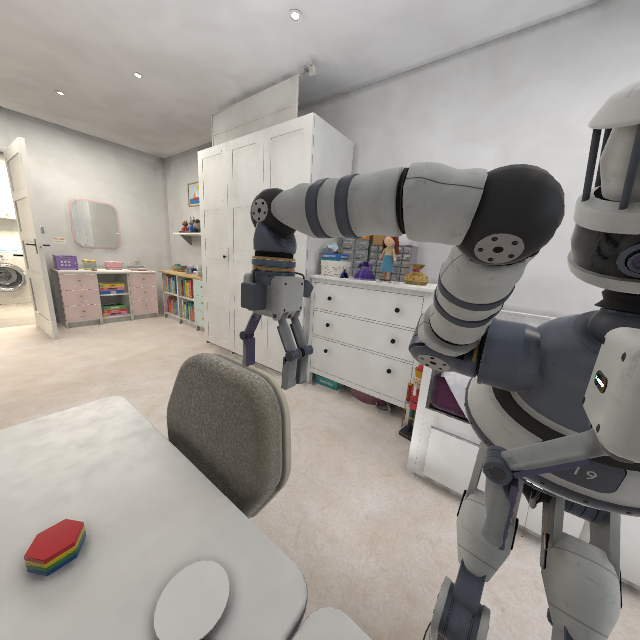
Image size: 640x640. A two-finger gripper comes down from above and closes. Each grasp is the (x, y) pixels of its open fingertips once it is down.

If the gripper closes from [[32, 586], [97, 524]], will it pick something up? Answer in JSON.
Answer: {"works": true}

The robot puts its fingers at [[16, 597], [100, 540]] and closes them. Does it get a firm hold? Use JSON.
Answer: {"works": false, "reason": "slips"}

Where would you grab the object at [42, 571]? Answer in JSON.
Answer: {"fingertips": [[14, 575], [95, 527]]}

